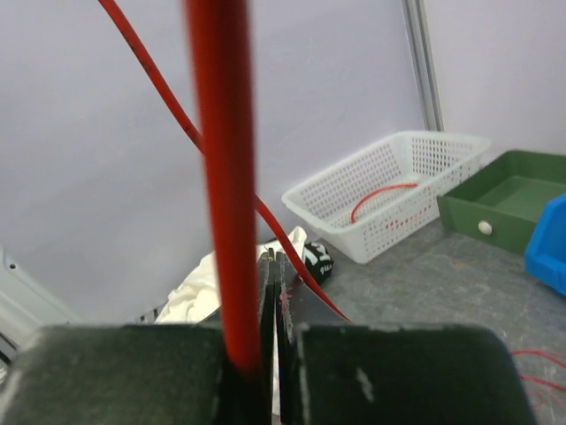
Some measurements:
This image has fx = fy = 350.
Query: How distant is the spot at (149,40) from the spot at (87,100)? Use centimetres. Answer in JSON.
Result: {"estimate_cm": 14.6}
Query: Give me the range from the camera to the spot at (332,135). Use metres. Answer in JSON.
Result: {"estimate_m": 0.766}
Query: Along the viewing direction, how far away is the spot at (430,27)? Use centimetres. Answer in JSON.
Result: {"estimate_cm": 72.1}
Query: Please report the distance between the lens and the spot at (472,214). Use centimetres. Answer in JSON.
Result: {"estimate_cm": 54.1}
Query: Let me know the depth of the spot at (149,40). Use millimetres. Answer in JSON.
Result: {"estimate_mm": 583}
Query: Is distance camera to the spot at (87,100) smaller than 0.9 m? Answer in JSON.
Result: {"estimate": true}
